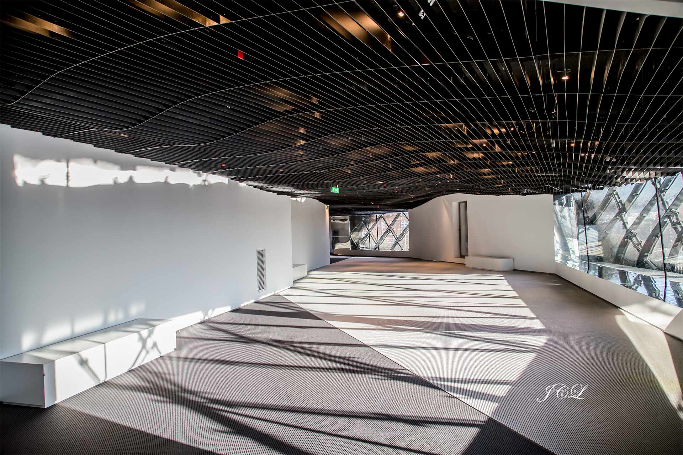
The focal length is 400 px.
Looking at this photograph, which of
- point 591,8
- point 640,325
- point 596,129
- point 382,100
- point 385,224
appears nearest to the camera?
point 591,8

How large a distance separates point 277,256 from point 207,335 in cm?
637

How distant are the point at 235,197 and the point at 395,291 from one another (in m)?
6.96

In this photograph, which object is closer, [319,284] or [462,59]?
[462,59]

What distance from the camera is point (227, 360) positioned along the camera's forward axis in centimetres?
725

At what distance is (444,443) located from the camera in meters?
4.25

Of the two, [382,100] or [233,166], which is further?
[233,166]

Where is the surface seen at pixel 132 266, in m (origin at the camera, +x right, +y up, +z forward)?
(-4.16, -0.77, 7.97)

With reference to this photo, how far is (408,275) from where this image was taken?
20.3 meters

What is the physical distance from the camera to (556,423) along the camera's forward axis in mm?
4590

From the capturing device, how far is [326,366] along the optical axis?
686cm

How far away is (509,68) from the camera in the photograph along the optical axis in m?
4.55

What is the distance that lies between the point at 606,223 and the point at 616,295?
3.40 m

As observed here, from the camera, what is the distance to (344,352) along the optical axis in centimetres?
774

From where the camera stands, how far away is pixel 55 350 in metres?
5.93

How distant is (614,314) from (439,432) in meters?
8.25

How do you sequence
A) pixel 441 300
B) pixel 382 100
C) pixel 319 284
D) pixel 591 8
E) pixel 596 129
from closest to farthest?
pixel 591 8
pixel 382 100
pixel 596 129
pixel 441 300
pixel 319 284

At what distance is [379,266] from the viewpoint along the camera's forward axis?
25.2 m

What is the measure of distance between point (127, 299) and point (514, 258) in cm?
1859

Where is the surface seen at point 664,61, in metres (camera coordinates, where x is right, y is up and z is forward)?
(3.31, 1.70, 4.09)

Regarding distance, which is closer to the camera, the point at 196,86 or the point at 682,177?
the point at 196,86

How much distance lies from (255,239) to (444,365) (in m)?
8.27

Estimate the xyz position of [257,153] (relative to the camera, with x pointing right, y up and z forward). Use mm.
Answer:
(-1811, 1589, 8609)
